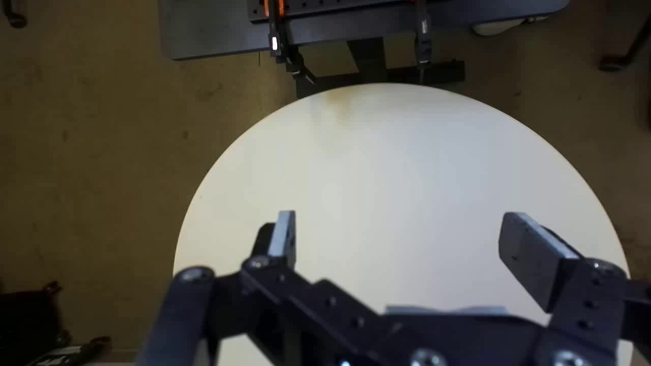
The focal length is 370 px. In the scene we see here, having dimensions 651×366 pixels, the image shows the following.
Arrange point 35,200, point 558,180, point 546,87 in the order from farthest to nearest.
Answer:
point 35,200
point 546,87
point 558,180

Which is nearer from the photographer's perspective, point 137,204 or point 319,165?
point 319,165

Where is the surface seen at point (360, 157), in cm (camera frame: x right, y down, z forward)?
(7.1, -5.2, 75.4)

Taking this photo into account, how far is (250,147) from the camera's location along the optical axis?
797 mm

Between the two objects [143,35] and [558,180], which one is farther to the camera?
[143,35]

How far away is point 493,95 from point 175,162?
1302 mm

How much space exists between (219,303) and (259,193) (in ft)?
2.326

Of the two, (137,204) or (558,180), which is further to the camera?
(137,204)

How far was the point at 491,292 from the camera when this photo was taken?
0.728 metres

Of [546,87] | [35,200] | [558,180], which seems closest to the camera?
[558,180]

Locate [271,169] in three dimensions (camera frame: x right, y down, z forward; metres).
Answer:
(-0.114, -0.030, 0.792)

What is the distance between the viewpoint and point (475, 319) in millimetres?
94

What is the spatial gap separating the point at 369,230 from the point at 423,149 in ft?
0.642

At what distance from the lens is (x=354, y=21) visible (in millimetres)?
639

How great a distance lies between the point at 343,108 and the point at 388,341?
701 millimetres

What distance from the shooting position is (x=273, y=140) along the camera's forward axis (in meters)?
0.785

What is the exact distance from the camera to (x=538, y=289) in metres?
0.133

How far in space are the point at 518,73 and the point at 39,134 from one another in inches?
80.96

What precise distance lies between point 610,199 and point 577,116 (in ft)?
1.020

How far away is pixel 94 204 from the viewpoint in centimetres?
170.3

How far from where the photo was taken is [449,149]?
0.719 meters

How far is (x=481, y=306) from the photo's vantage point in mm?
731

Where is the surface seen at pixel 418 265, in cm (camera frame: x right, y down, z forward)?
(18.9, 16.5, 75.2)
